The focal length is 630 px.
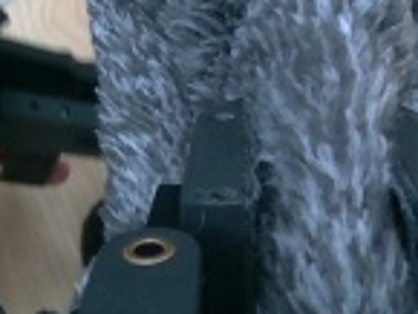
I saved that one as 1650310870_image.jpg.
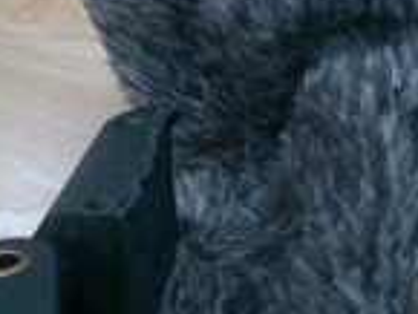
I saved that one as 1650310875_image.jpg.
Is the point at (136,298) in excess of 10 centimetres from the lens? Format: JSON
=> {"value": false}
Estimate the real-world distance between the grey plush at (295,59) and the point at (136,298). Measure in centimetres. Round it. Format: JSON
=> {"value_cm": 4}
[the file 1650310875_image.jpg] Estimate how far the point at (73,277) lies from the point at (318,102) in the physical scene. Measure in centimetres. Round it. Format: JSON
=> {"value_cm": 4}
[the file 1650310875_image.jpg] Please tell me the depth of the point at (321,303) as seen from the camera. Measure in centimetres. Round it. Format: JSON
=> {"value_cm": 8}
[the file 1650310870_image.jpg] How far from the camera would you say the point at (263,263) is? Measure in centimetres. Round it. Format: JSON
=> {"value_cm": 8}
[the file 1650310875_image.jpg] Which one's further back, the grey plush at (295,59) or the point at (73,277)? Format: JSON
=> {"value": "grey plush at (295,59)"}
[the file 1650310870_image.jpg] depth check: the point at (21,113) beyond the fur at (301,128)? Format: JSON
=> {"value": true}
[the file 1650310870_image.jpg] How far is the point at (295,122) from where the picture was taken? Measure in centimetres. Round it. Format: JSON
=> {"value_cm": 8}
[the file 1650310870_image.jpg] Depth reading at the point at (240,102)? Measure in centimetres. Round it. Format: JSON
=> {"value_cm": 9}
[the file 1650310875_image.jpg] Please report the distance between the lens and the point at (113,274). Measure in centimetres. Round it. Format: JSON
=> {"value_cm": 7}
